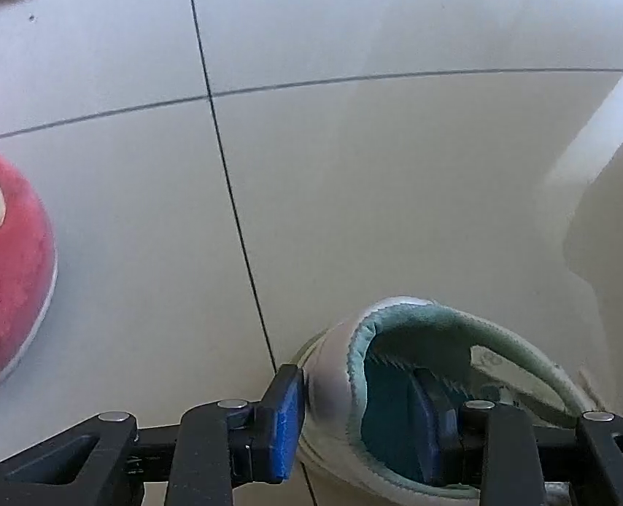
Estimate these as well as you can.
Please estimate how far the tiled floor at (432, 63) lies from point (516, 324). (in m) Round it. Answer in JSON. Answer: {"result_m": 0.16}
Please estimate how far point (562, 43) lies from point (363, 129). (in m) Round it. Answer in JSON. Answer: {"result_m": 0.18}
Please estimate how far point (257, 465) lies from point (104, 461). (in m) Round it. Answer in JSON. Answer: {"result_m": 0.03}
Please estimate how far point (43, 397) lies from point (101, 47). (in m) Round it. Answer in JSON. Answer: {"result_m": 0.19}
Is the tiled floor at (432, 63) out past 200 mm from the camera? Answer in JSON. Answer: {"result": true}
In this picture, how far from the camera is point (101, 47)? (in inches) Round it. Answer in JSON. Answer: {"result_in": 11}
